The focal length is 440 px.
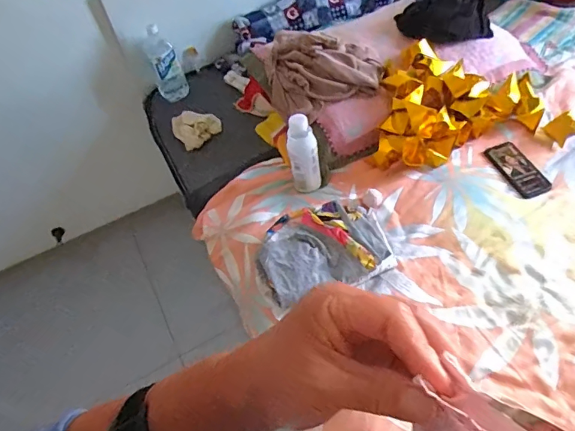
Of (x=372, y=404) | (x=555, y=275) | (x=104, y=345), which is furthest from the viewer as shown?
(x=104, y=345)

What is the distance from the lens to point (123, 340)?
3.384 ft

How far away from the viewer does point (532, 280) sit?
836 mm

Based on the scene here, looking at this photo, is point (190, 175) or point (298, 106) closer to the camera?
point (298, 106)

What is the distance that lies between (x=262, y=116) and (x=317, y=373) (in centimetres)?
102.3

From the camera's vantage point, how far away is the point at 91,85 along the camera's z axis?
1134 millimetres

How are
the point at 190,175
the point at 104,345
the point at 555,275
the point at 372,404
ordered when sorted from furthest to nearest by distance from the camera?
the point at 190,175 → the point at 104,345 → the point at 555,275 → the point at 372,404

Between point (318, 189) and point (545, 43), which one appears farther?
point (545, 43)

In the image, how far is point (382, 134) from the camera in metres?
0.985

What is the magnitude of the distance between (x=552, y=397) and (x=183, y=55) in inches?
47.60

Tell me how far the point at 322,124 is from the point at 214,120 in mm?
324

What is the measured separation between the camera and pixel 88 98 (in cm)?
120.0

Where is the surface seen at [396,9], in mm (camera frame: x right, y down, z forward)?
(285, -541, 1165)

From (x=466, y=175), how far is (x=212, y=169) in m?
0.611

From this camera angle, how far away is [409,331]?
0.211 m

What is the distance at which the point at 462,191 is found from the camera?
3.181 ft

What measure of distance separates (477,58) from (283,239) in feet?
2.243

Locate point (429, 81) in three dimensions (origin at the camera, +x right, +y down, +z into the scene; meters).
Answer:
(0.328, -0.310, 1.024)

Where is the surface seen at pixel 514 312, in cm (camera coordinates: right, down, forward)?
(41.5, 17.6, 81.0)

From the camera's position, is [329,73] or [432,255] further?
[329,73]

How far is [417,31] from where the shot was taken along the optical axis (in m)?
1.106

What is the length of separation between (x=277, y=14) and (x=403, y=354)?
48.39 inches

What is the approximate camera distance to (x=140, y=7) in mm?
1140
